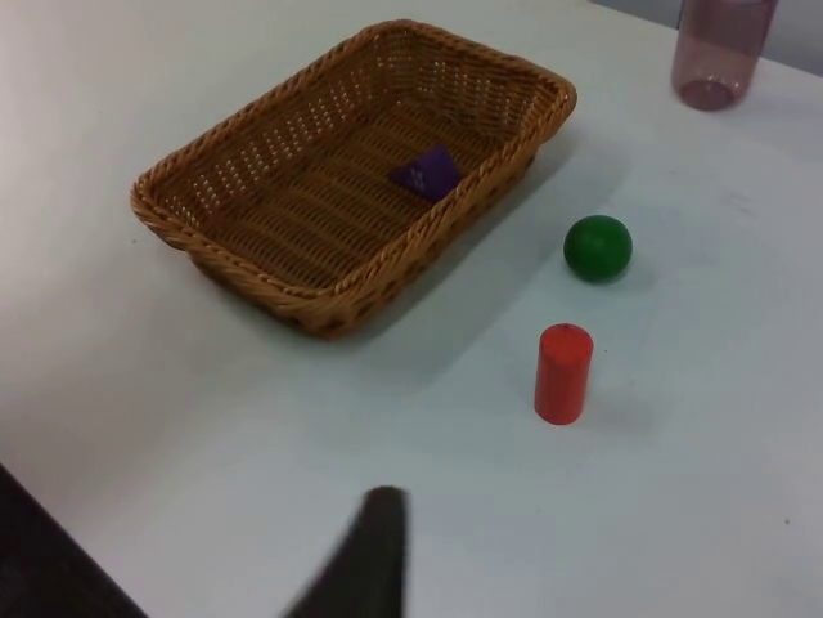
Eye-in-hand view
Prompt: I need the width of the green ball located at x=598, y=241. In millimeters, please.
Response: That'd be about 44 millimeters.

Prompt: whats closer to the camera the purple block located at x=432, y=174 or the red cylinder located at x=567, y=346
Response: The red cylinder is nearer the lens.

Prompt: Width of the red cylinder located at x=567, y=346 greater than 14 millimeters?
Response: Yes.

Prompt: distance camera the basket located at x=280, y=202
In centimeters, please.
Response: About 59.6 centimeters from the camera.

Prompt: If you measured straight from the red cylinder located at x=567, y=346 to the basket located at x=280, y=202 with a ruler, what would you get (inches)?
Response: About 10.8 inches, straight-line.

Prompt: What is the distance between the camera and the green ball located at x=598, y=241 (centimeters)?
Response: Looks like 51.1 centimeters.

